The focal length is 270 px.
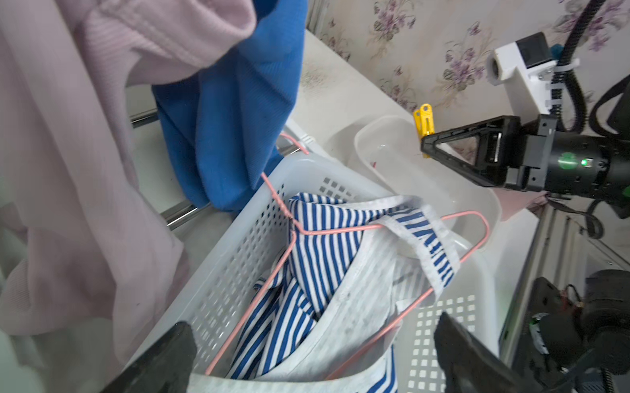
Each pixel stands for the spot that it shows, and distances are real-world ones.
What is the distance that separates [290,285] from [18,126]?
226 mm

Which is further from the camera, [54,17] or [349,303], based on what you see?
[349,303]

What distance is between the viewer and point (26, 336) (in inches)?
8.86

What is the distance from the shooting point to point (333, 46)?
2.515ft

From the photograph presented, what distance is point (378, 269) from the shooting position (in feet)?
0.970

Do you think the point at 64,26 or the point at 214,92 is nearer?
the point at 64,26

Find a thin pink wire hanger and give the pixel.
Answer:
[487, 233]

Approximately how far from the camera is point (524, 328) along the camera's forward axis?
39.4 centimetres

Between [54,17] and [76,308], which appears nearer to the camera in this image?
[54,17]

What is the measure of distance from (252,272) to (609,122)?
38.0 cm

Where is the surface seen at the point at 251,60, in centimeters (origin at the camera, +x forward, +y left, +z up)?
(13.5, 3.3, 6.6)

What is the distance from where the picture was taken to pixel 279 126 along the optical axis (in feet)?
0.643

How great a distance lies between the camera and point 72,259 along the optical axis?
0.237 m

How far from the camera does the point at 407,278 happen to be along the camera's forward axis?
307 millimetres

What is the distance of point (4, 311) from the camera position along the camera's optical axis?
21.5 cm

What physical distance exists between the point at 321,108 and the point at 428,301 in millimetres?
387

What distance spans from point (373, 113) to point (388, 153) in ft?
0.388

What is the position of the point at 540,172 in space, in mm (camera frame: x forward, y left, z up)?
(239, -203, 21)
